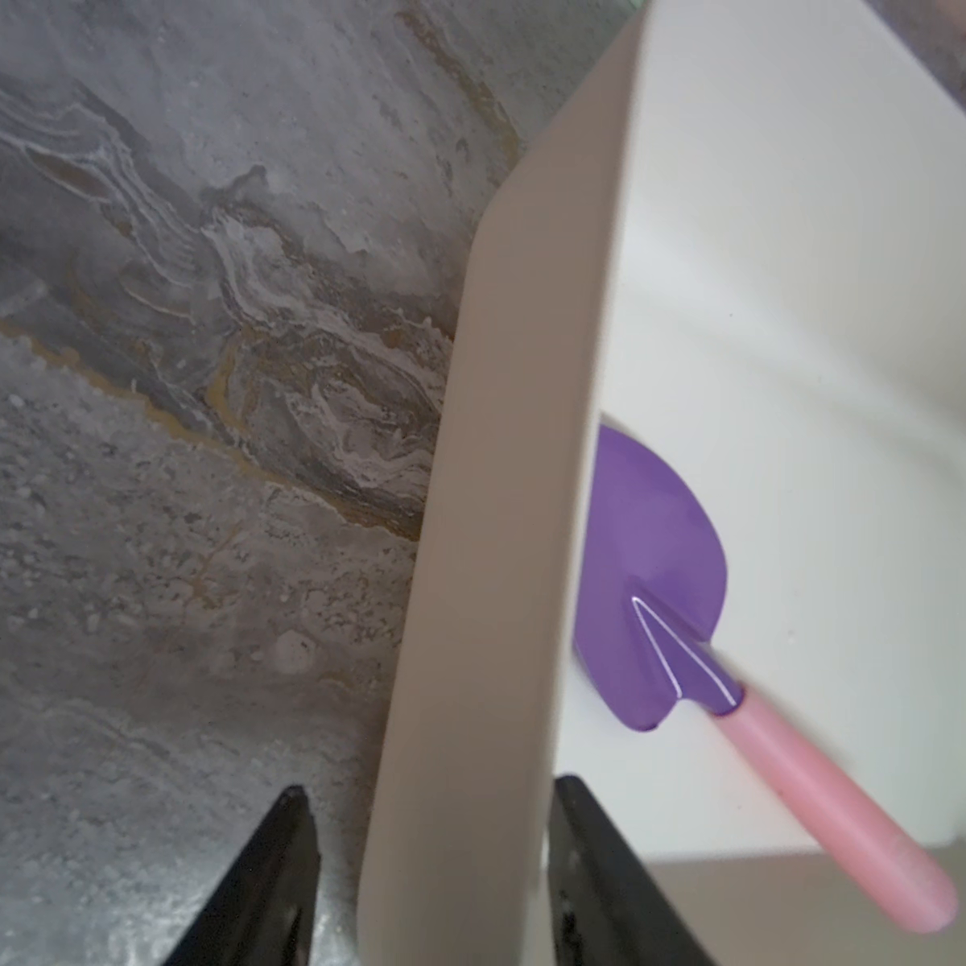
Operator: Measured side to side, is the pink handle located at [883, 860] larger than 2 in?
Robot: No
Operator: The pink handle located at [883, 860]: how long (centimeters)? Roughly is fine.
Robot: At full length, the pink handle located at [883, 860] measures close to 9 cm.
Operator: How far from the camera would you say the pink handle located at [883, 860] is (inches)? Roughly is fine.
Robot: From the lens, the pink handle located at [883, 860] is about 7 in away.
